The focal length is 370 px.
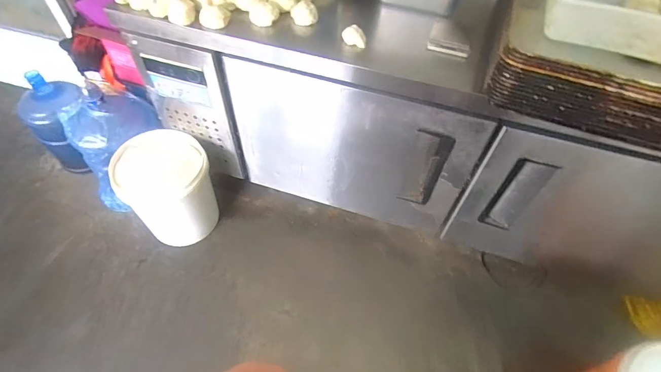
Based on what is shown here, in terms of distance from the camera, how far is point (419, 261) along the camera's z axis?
55.28 inches

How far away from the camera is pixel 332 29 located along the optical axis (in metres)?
1.08

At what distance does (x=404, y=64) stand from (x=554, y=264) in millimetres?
1160

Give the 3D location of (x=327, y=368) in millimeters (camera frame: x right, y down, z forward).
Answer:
(-9, 600, 1213)

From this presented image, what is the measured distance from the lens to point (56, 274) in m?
1.34

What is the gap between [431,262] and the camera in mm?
1405

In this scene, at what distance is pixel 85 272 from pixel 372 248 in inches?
41.89

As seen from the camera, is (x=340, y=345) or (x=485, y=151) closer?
(x=485, y=151)

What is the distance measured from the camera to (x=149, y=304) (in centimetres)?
131.0

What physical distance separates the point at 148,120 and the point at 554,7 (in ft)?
4.22

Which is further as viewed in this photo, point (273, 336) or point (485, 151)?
point (273, 336)

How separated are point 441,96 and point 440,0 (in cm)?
30.8

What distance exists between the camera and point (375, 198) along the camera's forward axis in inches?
50.81

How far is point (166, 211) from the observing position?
4.449ft

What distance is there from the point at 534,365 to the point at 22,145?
229.2 centimetres

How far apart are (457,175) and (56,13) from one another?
156.9 centimetres

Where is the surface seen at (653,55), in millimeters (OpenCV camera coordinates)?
(571, -231, 654)

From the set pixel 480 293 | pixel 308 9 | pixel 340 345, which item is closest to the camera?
pixel 308 9

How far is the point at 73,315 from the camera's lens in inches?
49.81

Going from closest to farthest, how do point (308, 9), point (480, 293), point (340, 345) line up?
point (308, 9), point (340, 345), point (480, 293)

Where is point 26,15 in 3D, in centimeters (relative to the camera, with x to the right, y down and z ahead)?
(-141.1, -78.8, 171.2)

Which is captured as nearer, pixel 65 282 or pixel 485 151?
pixel 485 151

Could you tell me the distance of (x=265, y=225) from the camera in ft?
4.81
